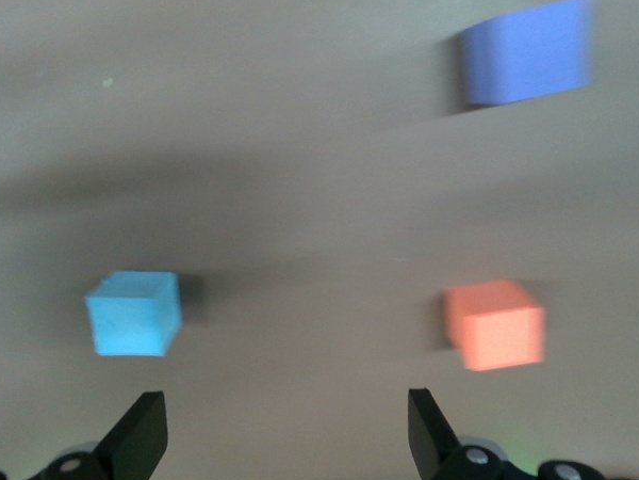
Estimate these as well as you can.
Query: Can you tell how far the blue block seen at (133, 313) is from the camera? Roughly is fine. Tell me briefly.
Result: The blue block seen at (133, 313) sits about 364 mm away.
Query: Along the viewing direction, how far away is the purple block seen at (527, 50)? Roughly is fine. Tell me briefly.
Result: Approximately 294 mm.
Query: how far away is the orange block seen at (495, 324) from the camera in this shot
Roughly is fine. Tell me briefly.
Result: Close to 378 mm.
Query: Who's farther from the camera here, the spot at pixel (419, 340) or the spot at pixel (603, 110)? Tell me briefly.
Result: The spot at pixel (419, 340).
Query: closer to camera: the spot at pixel (19, 418) or the spot at pixel (126, 188)? Tell me briefly.
Result: It's the spot at pixel (126, 188).
Query: If I'm looking through this camera, how far away is the spot at pixel (437, 254)? Roughly is fine. Tell me briefly.
Result: 413 mm, roughly.
Query: What is the depth value of the spot at pixel (341, 286)? Roughly is fine. Tell me briefly.
Result: 423 mm, roughly.
Query: Looking at this photo, what's the depth of the spot at pixel (51, 331)? Roughly is fine. Tell me briefly.
Result: Roughly 437 mm from the viewpoint.
